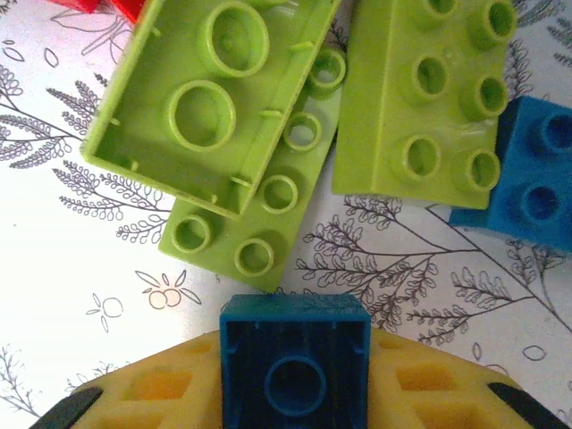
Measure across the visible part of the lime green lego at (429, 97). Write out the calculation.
Physical size: about 3.5 cm
Endpoints: (344, 88), (505, 105)
Size in pixels = sqrt((505 - 344)^2 + (105 - 88)^2) = 162 px
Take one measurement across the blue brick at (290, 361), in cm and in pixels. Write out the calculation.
Physical size: about 3.0 cm
Endpoints: (222, 361), (367, 361)
Size in pixels = 367 - 222 = 145 px
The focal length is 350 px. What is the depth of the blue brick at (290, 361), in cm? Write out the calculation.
Depth = focal length * physical size / size in pixels = 350 * 3.0 / 145 = 7.2 cm
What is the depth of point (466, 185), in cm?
7.3
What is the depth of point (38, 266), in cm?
9.5
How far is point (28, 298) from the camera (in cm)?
9.5
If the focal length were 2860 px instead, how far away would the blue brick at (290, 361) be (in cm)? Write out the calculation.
Depth = focal length * physical size / size in pixels = 2860 * 3.0 / 145 = 59.2 cm
